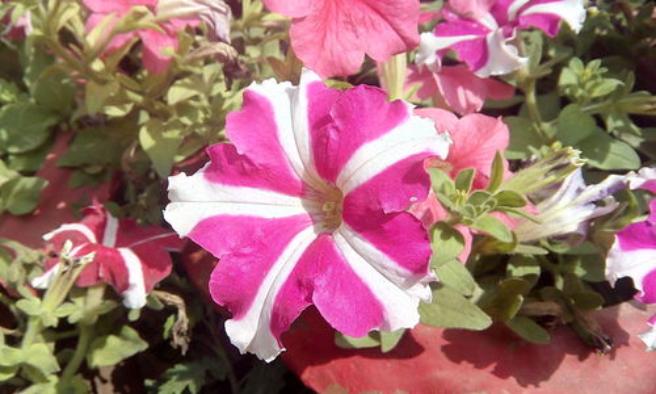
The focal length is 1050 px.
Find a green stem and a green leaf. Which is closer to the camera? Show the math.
Green stem: pixel (79, 352), depth ≈ 34.3 cm
Green leaf: pixel (453, 311), depth ≈ 30.7 cm
Depths: 30.7 < 34.3
Closer to the camera: green leaf
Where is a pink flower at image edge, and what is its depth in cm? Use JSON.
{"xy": [113, 254], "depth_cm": 33.3}
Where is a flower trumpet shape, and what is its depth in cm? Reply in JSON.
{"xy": [311, 212], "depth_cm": 28.8}
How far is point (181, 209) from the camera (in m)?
0.28
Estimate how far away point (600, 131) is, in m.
0.35
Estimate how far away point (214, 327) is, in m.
0.36
